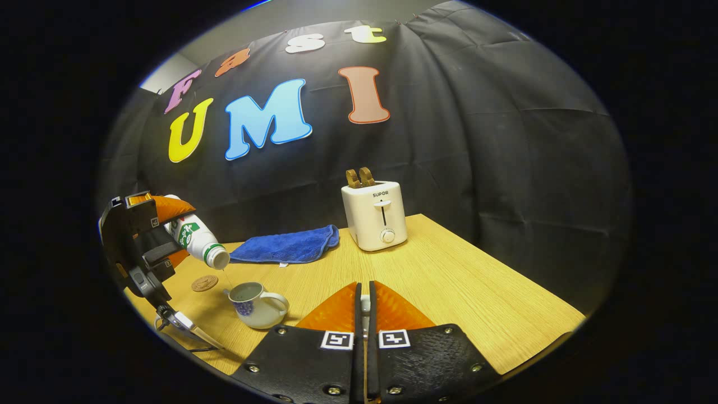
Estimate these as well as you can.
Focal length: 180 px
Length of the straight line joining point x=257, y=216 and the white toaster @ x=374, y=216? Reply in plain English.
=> Approximately 49.2 cm.
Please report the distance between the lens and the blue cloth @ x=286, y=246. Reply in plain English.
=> The depth is 45.5 cm.
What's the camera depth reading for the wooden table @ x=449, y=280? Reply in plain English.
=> Its depth is about 23.5 cm.
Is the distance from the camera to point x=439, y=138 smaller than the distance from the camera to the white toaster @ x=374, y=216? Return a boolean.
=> false
